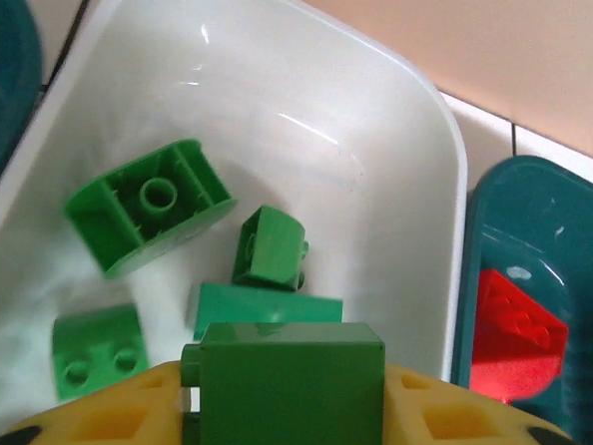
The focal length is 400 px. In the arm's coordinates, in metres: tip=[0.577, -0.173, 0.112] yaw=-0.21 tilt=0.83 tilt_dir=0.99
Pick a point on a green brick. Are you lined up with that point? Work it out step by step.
Green brick: at (292, 394)
Spot straight below the gripper: (277, 385)
Gap right in the picture ≈ -0.003 m
Gap up in the picture ≈ -0.001 m
Picture right, in the arm's axes = (cos(yaw), sin(yaw)) = (cos(-0.21), sin(-0.21)) = (0.978, -0.208)
Picture up, in the arm's axes = (-sin(yaw), cos(yaw)) = (0.208, 0.978)
Move = gap right × picture right + gap up × picture up = -0.003 × (0.978, -0.208) + (-0.001) × (0.208, 0.978) = (-0.003, 0.000) m
Target = tip + move = (0.577, -0.173) + (-0.003, 0.000) = (0.574, -0.173) m
Distance to move = √((-0.003)² + 0.000²) = 0.003 m
Lined up (within 0.02 m)? 0.003 < 0.02, so yes
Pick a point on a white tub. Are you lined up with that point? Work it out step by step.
White tub: at (423, 150)
Spot straight below the gripper: (277, 385)
Gap right in the picture ≈ 0.094 m
Gap up in the picture ≈ 0.105 m
Picture right, in the arm's axes = (cos(yaw), sin(yaw)) = (cos(-0.21), sin(-0.21)) = (0.978, -0.208)
Picture up, in the arm's axes = (-sin(yaw), cos(yaw)) = (0.208, 0.978)
Move = gap right × picture right + gap up × picture up = 0.094 × (0.978, -0.208) + 0.105 × (0.208, 0.978) = (0.114, 0.083) m
Target = tip + move = (0.577, -0.173) + (0.114, 0.083) = (0.691, -0.090) m
Distance to move = √(0.114² + 0.083²) = 0.141 m
Lined up (within 0.02 m)? 0.141 ≥ 0.02, so no
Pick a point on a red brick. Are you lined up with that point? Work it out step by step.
Red brick: at (518, 334)
Spot straight below the gripper: (277, 385)
Gap right in the picture ≈ 0.163 m
Gap up in the picture ≈ 0.019 m
Picture right, in the arm's axes = (cos(yaw), sin(yaw)) = (cos(-0.21), sin(-0.21)) = (0.978, -0.208)
Picture up, in the arm's axes = (-sin(yaw), cos(yaw)) = (0.208, 0.978)
Move = gap right × picture right + gap up × picture up = 0.163 × (0.978, -0.208) + 0.019 × (0.208, 0.978) = (0.163, -0.015) m
Target = tip + move = (0.577, -0.173) + (0.163, -0.015) = (0.740, -0.188) m
Distance to move = √(0.163² + (-0.015)²) = 0.164 m
Lined up (within 0.02 m)? 0.164 ≥ 0.02, so no
